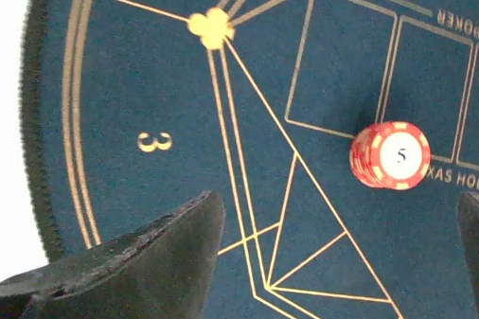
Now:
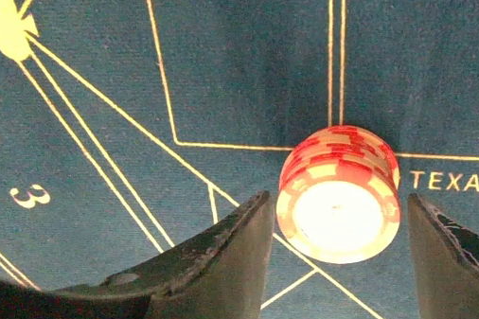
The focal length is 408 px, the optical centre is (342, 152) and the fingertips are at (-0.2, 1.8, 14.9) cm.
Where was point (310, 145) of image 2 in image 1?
[366, 136]
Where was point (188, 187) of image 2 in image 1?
[280, 153]
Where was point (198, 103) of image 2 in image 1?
[308, 98]
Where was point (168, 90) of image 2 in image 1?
[294, 87]
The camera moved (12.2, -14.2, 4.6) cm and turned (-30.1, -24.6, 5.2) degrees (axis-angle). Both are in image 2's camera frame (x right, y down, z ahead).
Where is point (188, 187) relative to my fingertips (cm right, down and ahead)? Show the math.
Same point in image 1: (280, 153)
Lens distortion: small
With the camera's turn undone = (280, 153) rotated by (30.1, 24.6, -5.2) degrees = (456, -93)
Disparity in y = -93 - 187 = -280 px
Pixels from centre = -93 - 152 = -245 px
Depth = (focal length · move down - pixels from centre · move ahead) / disparity = (408 · (-14.2) - (-245) · 4.6) / (-280) = (-5793.6 - (-1127)) / (-280) = -4666.6 / (-280) = 16.7 cm
Right of the camera = (x - centre x) · depth / focal length = (188 - 342) · 16.7 / 408 = -6.3 cm
Down from the camera = (y - centre y) · depth / focal length = (187 - 152) · 16.7 / 408 = 1.4 cm
Offset = (right, down, depth) - fingertips = (-6.3, 1.4, 16.7) - (-0.2, 1.8, 14.9) = (-6.1, -0.4, 1.8) cm
Between the fingers? no
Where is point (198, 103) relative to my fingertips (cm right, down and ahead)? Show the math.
Same point in image 1: (308, 98)
Lens distortion: small
With the camera's turn undone = (308, 98) rotated by (30.1, 24.6, -5.2) degrees = (490, -185)
Disparity in x = 490 - 198 = 292 px
Pixels from centre = 490 - 342 = 148 px
Depth = (focal length · move right - pixels from centre · move ahead) / disparity = (408 · 12.2 - 148 · 4.6) / 292 = (4977.6 - 680.8) / 292 = 4296.8 / 292 = 14.7 cm
Right of the camera = (x - centre x) · depth / focal length = (198 - 342) · 14.7 / 408 = -5.2 cm
Down from the camera = (y - centre y) · depth / focal length = (103 - 152) · 14.7 / 408 = -1.8 cm
Offset = (right, down, depth) - fingertips = (-5.2, -1.8, 14.7) - (-0.2, 1.8, 14.9) = (-5.0, -3.6, -0.2) cm
Between the fingers? no
